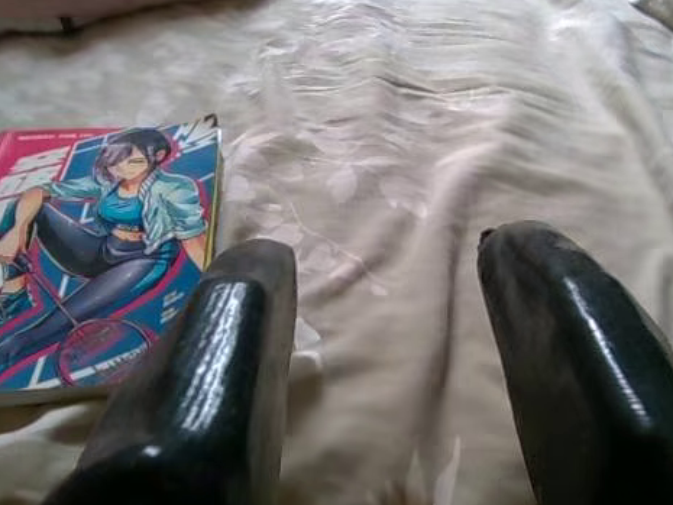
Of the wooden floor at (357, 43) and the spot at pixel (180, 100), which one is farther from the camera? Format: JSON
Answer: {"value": null}
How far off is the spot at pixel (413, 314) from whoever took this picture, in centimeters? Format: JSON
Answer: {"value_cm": 26.6}
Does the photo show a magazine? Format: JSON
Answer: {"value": true}
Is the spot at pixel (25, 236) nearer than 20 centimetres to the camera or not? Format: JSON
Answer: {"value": false}
